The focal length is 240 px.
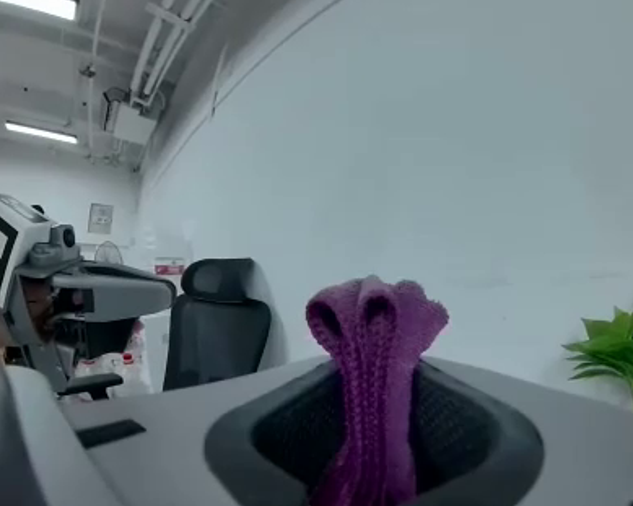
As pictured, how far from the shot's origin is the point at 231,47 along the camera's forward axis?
1.51 metres

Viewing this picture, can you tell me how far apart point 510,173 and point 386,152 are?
0.942ft

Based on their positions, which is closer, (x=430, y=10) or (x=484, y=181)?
(x=484, y=181)

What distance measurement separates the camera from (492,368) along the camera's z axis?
13.63 inches

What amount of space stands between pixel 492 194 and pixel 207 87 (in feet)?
7.19

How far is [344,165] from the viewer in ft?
2.06

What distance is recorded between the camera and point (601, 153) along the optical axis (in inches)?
8.23

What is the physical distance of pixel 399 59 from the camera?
51.3cm

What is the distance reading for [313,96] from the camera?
0.75 m

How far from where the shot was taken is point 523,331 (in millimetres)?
311

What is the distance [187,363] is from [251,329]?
338 millimetres

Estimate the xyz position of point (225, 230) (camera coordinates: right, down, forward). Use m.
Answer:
(-0.417, -0.099, 1.141)

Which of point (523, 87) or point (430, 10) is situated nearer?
point (523, 87)

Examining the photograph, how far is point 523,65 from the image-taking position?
0.29 metres

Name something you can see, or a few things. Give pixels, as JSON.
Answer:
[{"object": "folded cloth", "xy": [371, 402]}]

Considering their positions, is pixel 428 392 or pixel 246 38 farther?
pixel 246 38

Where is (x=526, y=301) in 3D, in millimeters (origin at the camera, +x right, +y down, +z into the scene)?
(340, 91, 310)

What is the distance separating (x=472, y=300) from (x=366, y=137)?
0.46m
